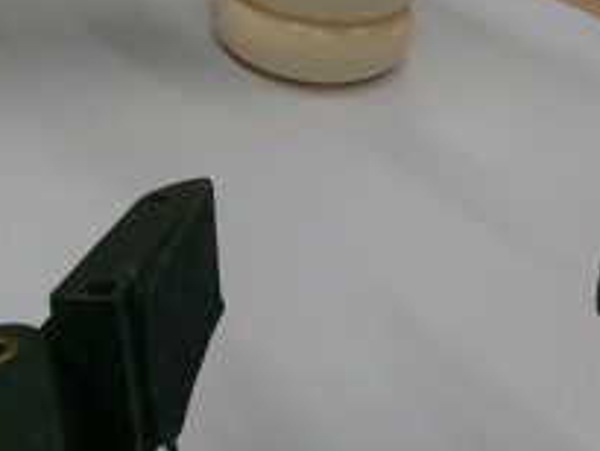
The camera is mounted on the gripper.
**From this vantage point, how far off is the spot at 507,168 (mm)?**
roughly 272 millimeters

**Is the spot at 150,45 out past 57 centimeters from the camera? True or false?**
false

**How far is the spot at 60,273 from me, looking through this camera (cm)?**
roughly 20.7 centimeters

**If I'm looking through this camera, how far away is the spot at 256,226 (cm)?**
roughly 23.1 centimeters

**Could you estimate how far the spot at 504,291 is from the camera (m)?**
roughly 0.219 meters

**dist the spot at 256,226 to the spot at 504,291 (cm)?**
roughly 9.1 centimeters

